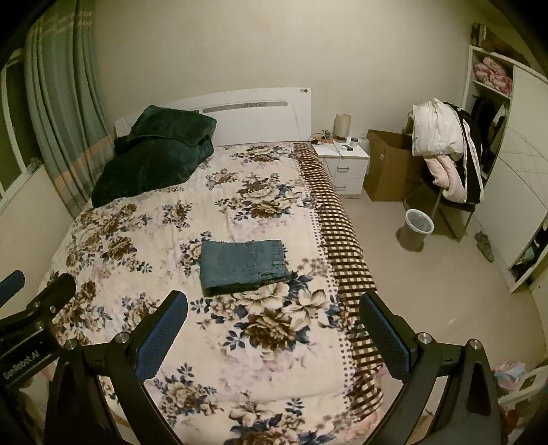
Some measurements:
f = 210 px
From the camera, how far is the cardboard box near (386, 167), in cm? roughly 161.9 cm
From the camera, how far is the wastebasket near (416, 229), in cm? roughly 133.4 cm
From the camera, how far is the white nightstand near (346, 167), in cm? roughly 167.5 cm
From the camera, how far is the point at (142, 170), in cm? roughly 120.4 cm
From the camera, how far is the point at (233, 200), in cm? roughly 111.8 cm
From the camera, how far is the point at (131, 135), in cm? roughly 133.6 cm
